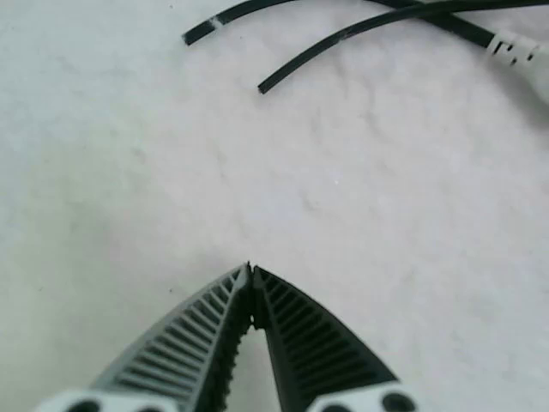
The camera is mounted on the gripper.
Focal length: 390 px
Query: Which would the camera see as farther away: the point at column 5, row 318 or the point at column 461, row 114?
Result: point at column 5, row 318
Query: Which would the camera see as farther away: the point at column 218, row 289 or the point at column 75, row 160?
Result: point at column 75, row 160
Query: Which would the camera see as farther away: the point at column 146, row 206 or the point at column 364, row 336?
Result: point at column 146, row 206
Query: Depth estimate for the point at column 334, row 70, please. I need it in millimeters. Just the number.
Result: 151
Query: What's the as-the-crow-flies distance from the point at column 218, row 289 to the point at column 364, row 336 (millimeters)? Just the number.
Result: 54
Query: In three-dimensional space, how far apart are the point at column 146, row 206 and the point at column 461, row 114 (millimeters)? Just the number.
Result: 125
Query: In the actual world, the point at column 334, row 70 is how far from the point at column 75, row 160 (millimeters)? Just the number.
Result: 117
